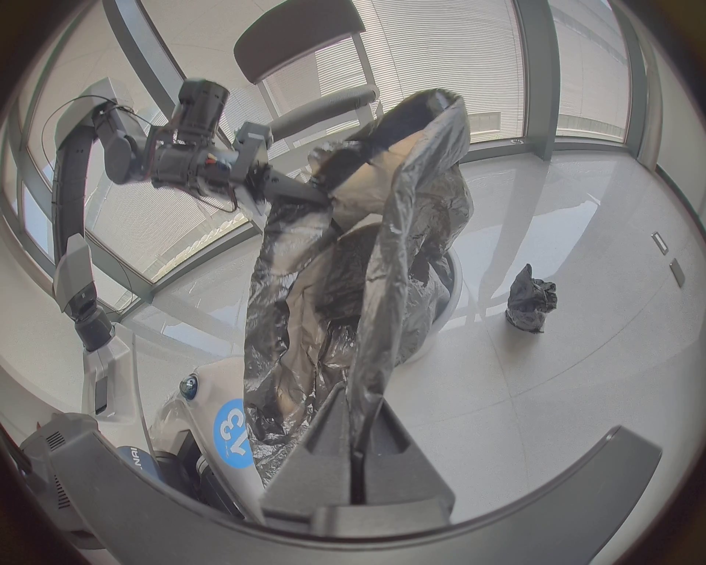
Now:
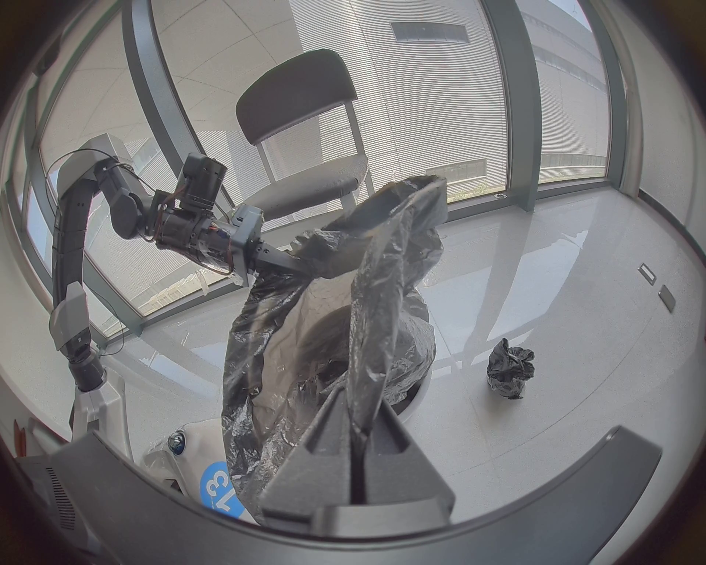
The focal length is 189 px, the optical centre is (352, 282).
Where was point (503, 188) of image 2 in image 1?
[519, 135]
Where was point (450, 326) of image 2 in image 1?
[467, 262]
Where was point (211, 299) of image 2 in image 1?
[221, 253]
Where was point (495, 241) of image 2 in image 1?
[511, 185]
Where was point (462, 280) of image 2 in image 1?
[478, 219]
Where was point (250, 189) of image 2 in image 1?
hidden
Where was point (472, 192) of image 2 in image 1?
[487, 138]
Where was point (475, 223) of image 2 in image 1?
[490, 167]
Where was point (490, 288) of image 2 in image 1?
[506, 228]
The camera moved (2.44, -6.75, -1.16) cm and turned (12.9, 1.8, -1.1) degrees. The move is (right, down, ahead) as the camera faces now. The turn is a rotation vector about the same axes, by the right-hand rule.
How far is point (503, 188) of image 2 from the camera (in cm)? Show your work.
In image 1: (519, 135)
Lens distortion: too large to triangulate
Estimated depth ≈ 80.4 cm
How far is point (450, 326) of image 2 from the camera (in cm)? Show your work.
In image 1: (467, 262)
Lens distortion: too large to triangulate
Estimated depth ≈ 51.4 cm
